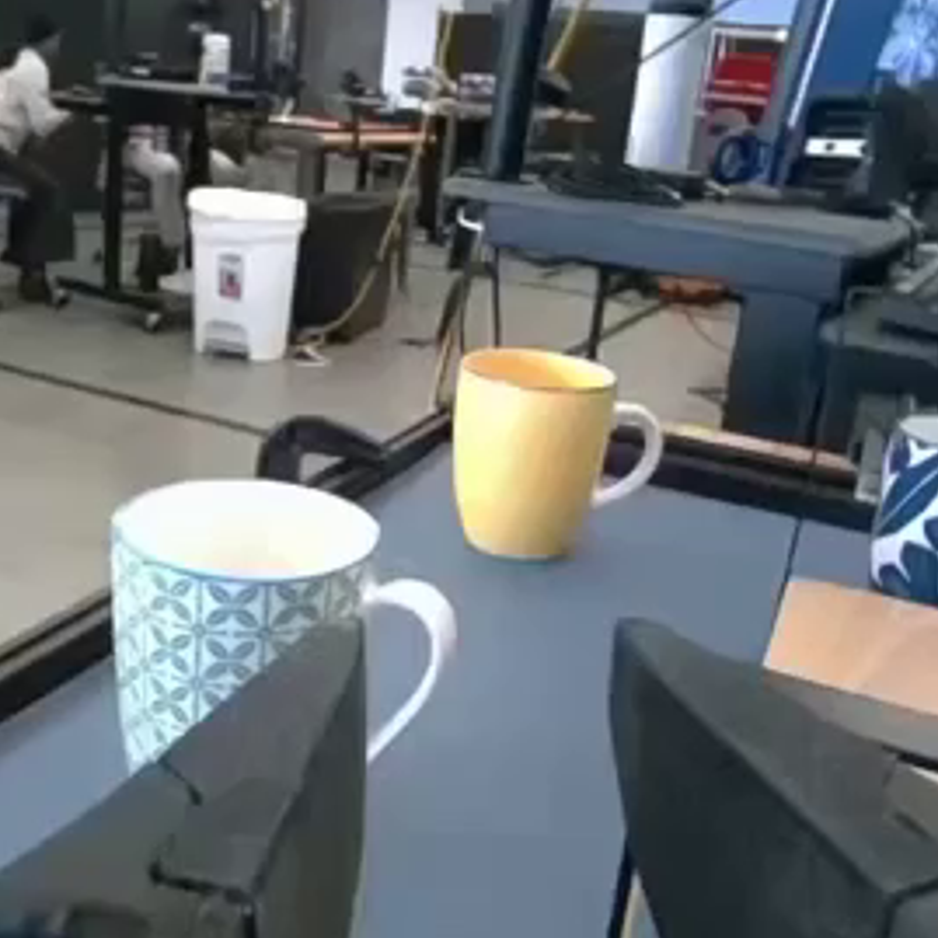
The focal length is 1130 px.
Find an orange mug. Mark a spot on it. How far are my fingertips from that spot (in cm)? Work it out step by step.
Where the fingertips would meet: at (494, 664), depth ≈ 11.0 cm
Orange mug: at (538, 451), depth ≈ 58.8 cm
Ahead = object depth − fingertip depth = 58.8 − 11.0 = 47.8 cm
Right of the fingertips ≈ 6.7 cm
Down from the fingertips ≈ -2.7 cm
Distance = √(ahead² + right² + down²) = √(47.8² + 6.7² + (-2.7)²) = 48.3 cm
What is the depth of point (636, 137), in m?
1.312
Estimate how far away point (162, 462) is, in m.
2.843
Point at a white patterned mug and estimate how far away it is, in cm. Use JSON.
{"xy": [245, 615], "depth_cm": 31.6}
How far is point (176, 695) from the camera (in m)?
0.329
